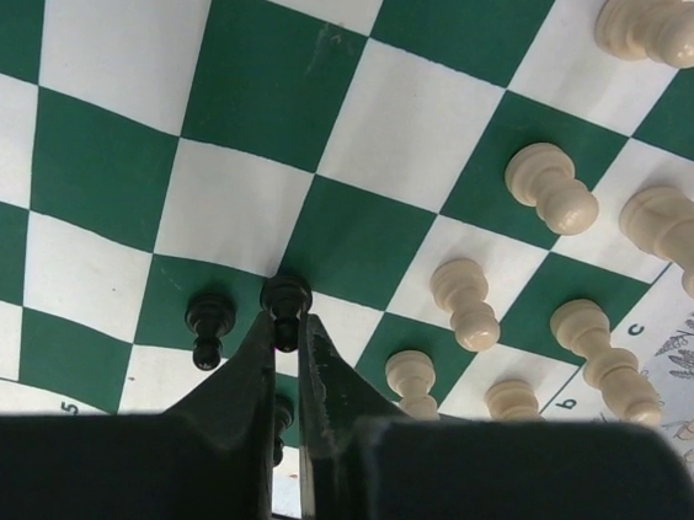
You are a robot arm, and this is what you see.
| depth to the black pawn seen at column 286, row 296 | 15.9 cm |
| true distance the spot at column 689, row 393 to the black pawn seen at column 286, row 296 | 15.4 cm |
| the spot at column 110, row 333 depth from viewpoint | 16.8 cm |
| the spot at column 500, row 416 vs the spot at column 508, row 262 closest | the spot at column 508, row 262 |
| measured depth of the spot at column 689, row 393 | 20.5 cm |
